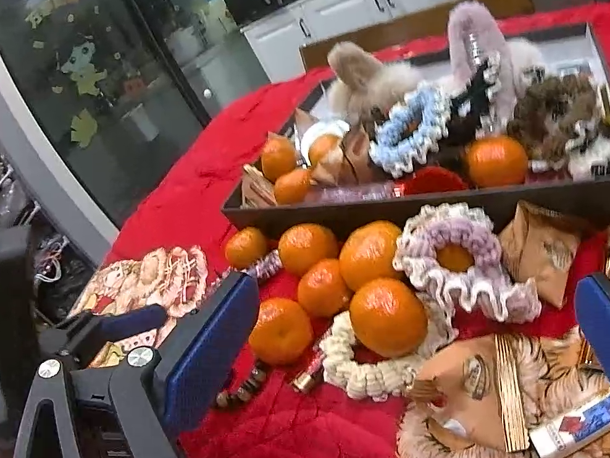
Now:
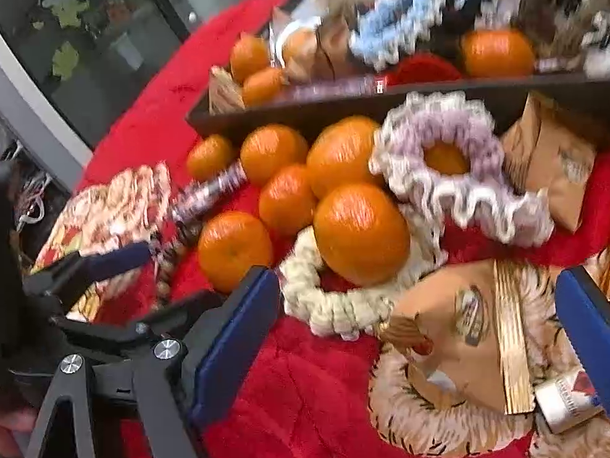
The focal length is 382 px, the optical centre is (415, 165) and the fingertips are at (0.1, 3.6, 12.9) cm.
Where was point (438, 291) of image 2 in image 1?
[450, 359]
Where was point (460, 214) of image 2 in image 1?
[466, 302]
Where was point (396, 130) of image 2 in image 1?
[414, 235]
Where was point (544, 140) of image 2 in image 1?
[532, 238]
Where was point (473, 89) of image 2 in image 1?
[475, 197]
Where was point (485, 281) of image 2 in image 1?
[488, 351]
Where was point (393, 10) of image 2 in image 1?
[406, 121]
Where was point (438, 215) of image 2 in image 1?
[449, 303]
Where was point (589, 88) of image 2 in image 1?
[571, 189]
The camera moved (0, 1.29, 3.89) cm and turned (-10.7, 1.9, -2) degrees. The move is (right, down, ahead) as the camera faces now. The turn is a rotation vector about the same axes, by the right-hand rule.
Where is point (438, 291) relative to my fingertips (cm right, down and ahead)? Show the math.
In image 1: (450, 359)
Lens distortion: too large to triangulate
Depth: about 10.9 cm
Right of the camera = (x - centre x) * depth / focal length = (438 - 415) * 10.9 / 382 = 0.7 cm
Down from the camera = (y - centre y) * depth / focal length = (291 - 165) * 10.9 / 382 = 3.6 cm
From the fingertips = (right, down, depth) - fingertips = (0.7, 3.6, 10.9) - (0.1, 3.6, 12.9) = (0.6, 0.0, -2.0) cm
Between the fingers? yes
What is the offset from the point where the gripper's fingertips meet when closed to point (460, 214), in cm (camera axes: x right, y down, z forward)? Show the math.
In image 1: (466, 302)
Lens distortion: too large to triangulate
Depth: about 12.1 cm
Right of the camera = (x - centre x) * depth / focal length = (460 - 415) * 12.1 / 382 = 1.4 cm
Down from the camera = (y - centre y) * depth / focal length = (214 - 165) * 12.1 / 382 = 1.6 cm
From the fingertips = (right, down, depth) - fingertips = (1.4, 1.6, 12.1) - (0.1, 3.6, 12.9) = (1.3, -2.0, -0.8) cm
Between the fingers? no
